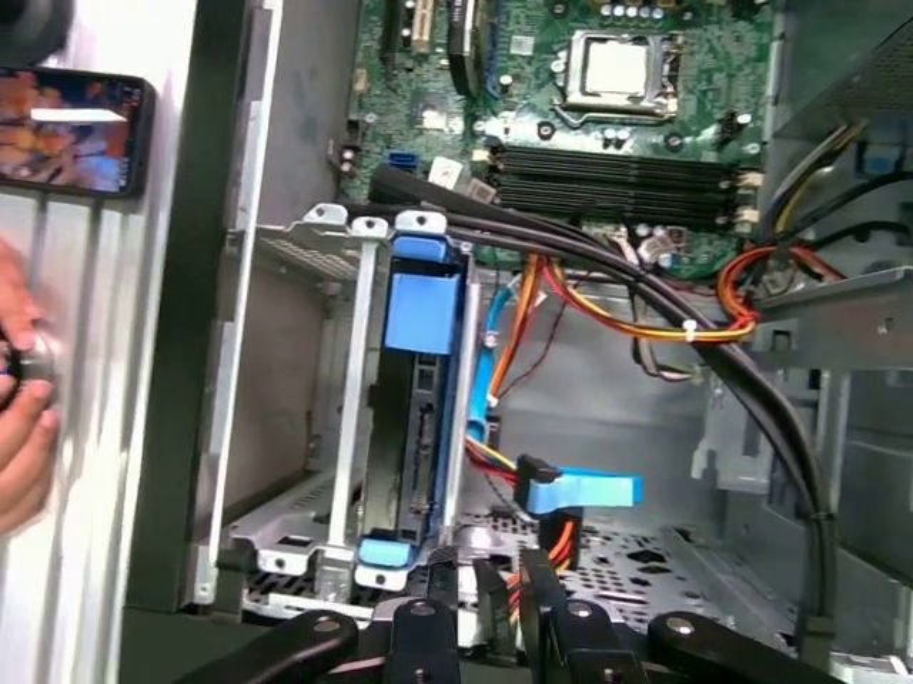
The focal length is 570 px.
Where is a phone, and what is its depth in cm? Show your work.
Pixel: (74, 127)
Edges: (66, 192), (79, 72)
Span in pixels = √((79 − 66)² + (192 − 72)²) = 121 px
Actual span ≈ 7.9 cm
Depth = focal length × actual span / span in pixels = 570 × 7.9 / 121 = 37.2 cm
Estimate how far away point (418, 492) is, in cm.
19.9
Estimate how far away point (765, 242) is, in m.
0.310
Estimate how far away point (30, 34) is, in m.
0.374
